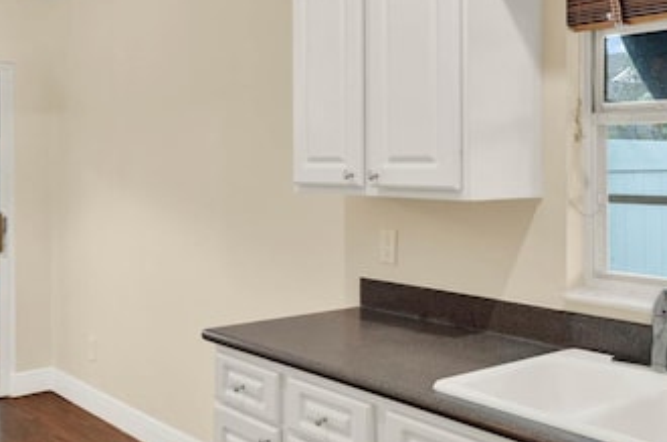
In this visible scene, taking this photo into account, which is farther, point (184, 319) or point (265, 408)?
point (184, 319)

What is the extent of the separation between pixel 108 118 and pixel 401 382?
3.22 meters

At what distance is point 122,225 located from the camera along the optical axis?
471 cm

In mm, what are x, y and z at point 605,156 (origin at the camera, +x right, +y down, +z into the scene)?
(788, -188, 2489)

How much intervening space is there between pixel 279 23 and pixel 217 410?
156cm

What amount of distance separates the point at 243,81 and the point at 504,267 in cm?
156

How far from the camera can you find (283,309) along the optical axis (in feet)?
11.6

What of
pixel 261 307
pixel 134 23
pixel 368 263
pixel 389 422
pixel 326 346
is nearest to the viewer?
pixel 389 422

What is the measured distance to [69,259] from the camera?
17.5 feet

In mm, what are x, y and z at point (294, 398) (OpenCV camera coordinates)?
(-108, 484, 2403)

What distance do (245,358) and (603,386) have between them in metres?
1.01

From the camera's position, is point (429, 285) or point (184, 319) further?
point (184, 319)

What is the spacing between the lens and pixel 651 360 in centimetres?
220

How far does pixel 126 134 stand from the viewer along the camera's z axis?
463cm

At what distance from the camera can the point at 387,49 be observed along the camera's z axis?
2481 millimetres

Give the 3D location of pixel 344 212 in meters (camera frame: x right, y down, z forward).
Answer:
(0.04, -0.03, 3.21)

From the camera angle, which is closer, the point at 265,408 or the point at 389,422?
the point at 389,422

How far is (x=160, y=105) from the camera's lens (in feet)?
14.1

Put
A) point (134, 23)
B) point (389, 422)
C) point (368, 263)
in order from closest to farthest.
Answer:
point (389, 422) < point (368, 263) < point (134, 23)

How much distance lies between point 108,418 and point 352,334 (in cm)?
262

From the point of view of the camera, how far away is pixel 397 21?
245cm

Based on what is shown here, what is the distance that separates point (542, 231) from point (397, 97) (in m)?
0.58

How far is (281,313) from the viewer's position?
140 inches
